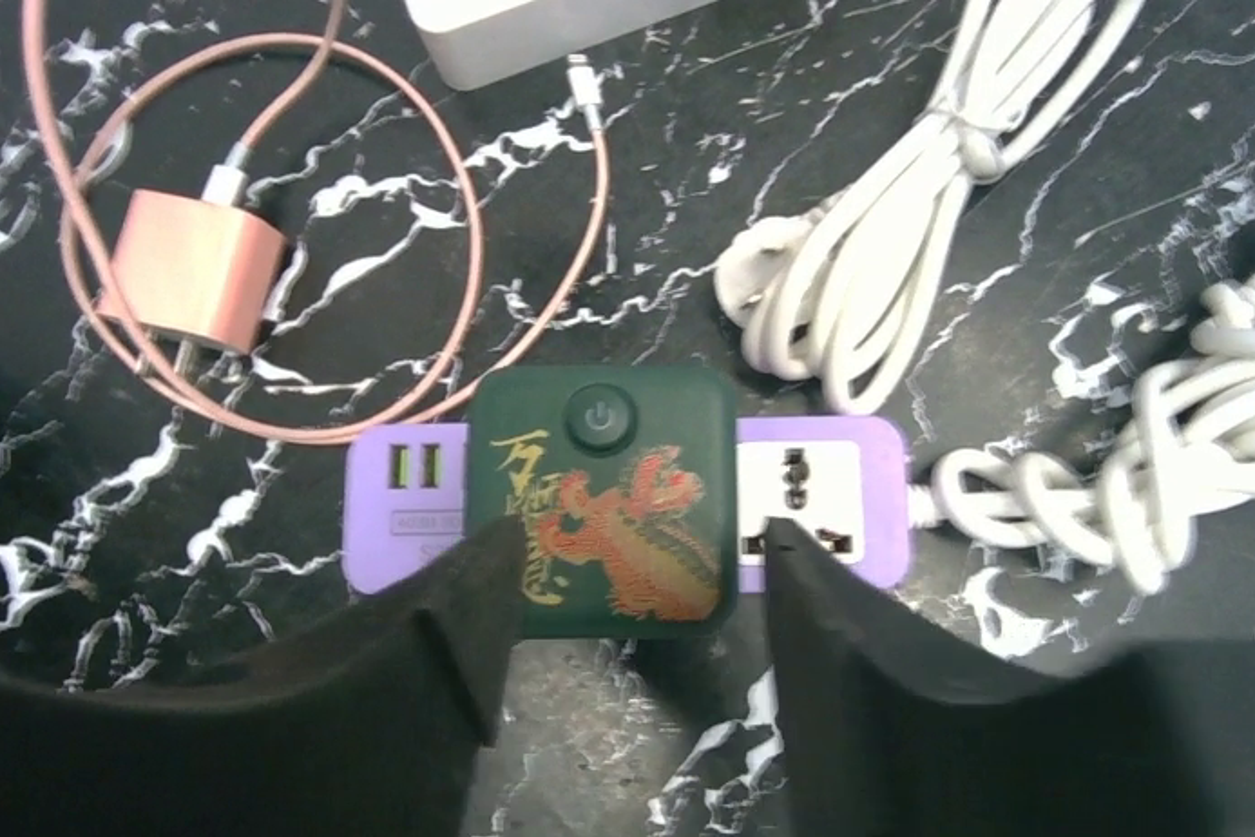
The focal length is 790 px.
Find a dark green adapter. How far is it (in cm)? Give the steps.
Location: (600, 439)
Endpoints: (466, 502), (736, 502)
Span in pixels = 736 - 466 = 270 px
Real span ≈ 5.5 cm
Depth = focal length · real span / span in pixels = 790 · 5.5 / 270 = 16.1 cm
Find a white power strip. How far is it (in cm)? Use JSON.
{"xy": [498, 49], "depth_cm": 25.9}
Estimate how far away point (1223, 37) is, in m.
0.27
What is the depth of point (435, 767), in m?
0.10
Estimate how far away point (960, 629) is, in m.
0.24
